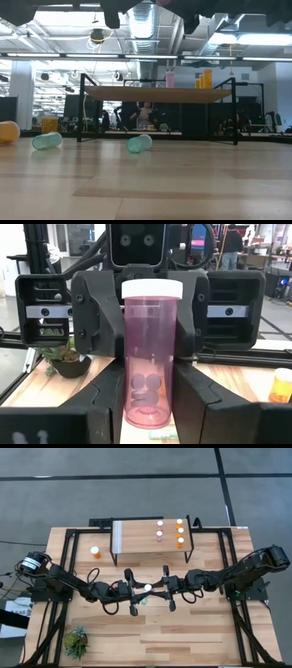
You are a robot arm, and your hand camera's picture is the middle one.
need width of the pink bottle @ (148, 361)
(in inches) Approximately 0.8 in.
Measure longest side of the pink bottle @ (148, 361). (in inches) Approximately 2.2 in.
